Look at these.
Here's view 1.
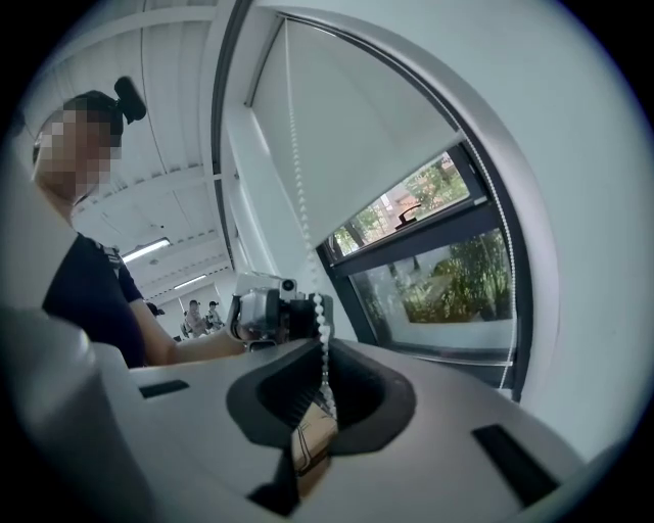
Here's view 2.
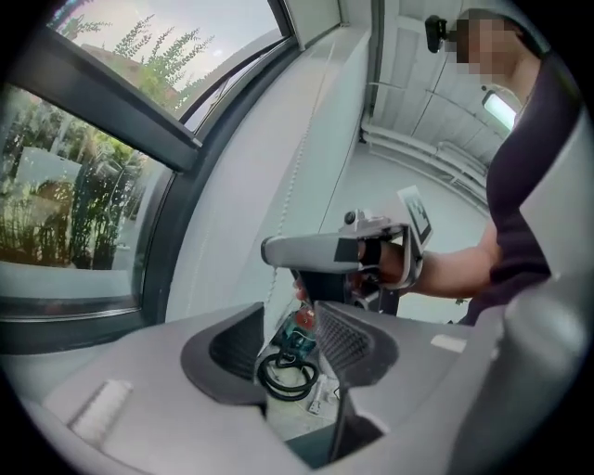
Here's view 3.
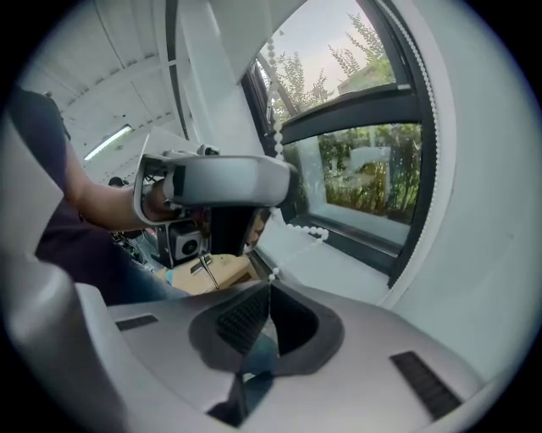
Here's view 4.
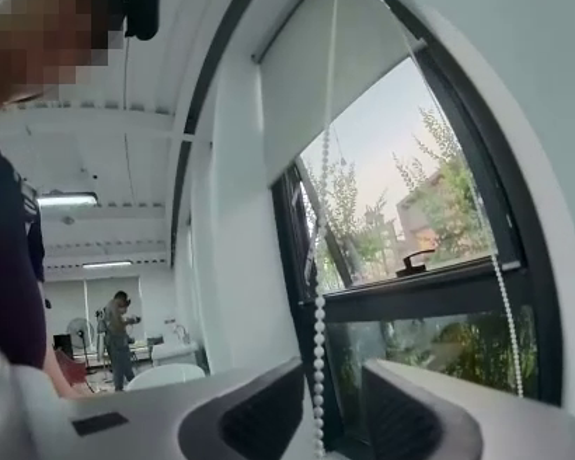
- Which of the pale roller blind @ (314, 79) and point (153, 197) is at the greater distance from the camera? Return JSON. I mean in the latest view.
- {"answer": "point (153, 197)"}
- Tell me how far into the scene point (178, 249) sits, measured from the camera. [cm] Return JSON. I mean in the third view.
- {"answer_cm": 10.4}
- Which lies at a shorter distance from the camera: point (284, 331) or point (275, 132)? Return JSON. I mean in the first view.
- {"answer": "point (284, 331)"}
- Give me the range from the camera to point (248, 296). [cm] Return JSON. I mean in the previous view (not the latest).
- {"answer_cm": 7.7}
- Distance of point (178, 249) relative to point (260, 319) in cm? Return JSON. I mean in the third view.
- {"answer_cm": 9.7}
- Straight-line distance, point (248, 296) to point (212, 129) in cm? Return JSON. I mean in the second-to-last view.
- {"answer_cm": 77.9}
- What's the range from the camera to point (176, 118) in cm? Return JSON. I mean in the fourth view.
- {"answer_cm": 173.0}
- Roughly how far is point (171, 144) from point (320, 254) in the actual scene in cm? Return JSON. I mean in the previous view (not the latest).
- {"answer_cm": 74.9}
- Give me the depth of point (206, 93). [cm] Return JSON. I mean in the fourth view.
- {"answer_cm": 157.3}
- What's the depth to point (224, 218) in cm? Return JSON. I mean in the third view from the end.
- {"answer_cm": 31.0}
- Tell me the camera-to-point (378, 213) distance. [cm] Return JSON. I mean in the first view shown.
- {"answer_cm": 75.2}
